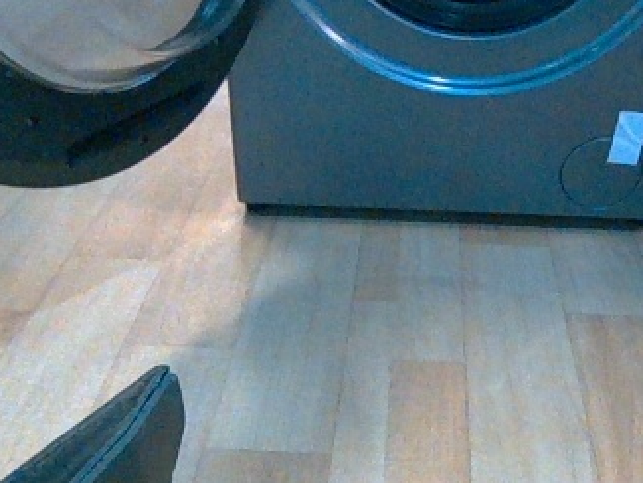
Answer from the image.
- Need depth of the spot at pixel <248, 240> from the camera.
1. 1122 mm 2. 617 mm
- 1
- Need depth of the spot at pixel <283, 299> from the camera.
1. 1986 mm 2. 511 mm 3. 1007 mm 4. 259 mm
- 3
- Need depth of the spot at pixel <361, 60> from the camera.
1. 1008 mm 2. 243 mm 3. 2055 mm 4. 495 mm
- 1
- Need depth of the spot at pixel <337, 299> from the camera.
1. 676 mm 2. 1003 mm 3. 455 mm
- 2
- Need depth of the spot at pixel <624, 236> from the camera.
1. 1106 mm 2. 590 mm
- 1
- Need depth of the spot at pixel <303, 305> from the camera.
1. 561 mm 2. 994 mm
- 2
